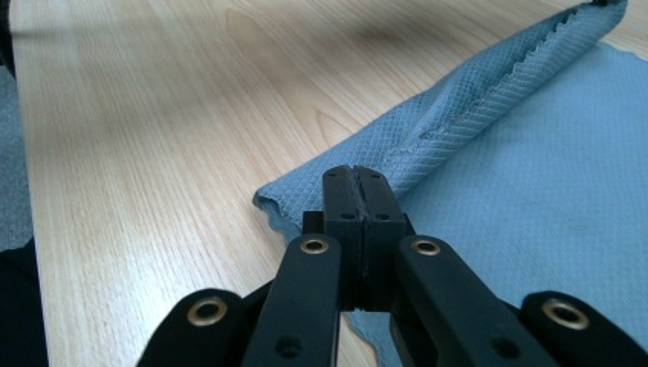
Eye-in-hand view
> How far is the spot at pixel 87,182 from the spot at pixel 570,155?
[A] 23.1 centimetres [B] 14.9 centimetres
[A] 23.1 centimetres
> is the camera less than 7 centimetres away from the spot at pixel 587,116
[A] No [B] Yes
[A] No
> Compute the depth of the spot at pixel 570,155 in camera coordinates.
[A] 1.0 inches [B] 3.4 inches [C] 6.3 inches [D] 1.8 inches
[C] 6.3 inches
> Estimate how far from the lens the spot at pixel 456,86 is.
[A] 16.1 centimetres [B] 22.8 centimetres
[A] 16.1 centimetres
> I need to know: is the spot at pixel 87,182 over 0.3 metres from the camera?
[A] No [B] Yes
[A] No
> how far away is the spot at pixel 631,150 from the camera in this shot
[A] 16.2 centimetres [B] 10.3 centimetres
[A] 16.2 centimetres
